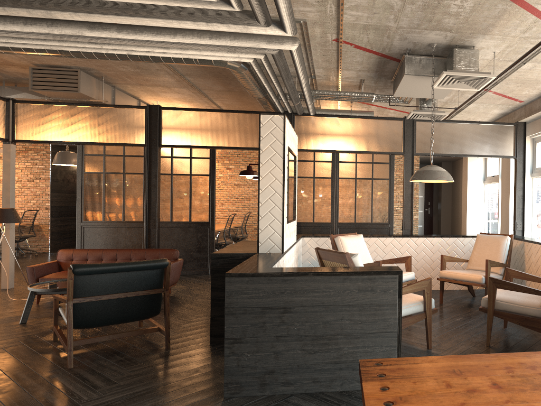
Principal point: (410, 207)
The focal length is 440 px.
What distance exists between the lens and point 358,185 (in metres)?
8.25

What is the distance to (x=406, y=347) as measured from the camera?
13.1ft

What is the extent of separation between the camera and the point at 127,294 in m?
3.69

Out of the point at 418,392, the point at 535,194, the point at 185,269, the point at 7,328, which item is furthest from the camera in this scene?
the point at 535,194

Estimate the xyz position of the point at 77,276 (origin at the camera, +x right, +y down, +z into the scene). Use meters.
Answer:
(-2.62, 0.54, 3.47)

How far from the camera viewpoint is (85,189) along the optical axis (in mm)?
7493

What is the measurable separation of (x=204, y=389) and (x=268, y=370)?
499 mm

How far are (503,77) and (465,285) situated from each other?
294 centimetres

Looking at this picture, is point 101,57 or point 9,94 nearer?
point 101,57

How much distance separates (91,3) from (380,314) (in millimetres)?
3132

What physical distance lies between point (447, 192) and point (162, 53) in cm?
1041

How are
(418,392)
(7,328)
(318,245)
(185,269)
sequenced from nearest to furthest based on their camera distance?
(418,392) < (7,328) < (318,245) < (185,269)

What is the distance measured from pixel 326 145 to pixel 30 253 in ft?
28.6

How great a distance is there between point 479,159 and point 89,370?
9308 mm

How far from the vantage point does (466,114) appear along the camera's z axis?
8808mm

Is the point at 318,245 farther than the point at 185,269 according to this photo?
No

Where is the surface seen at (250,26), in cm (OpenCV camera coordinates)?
(-131, -148, 360)

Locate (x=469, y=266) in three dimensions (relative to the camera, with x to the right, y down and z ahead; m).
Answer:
(0.83, 0.80, 6.02)

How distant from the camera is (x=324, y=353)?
3000 mm

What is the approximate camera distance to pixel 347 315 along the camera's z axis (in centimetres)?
302

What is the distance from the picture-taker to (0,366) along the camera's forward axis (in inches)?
134

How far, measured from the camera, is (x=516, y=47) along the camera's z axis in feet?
16.5

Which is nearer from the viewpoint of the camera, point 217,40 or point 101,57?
point 217,40
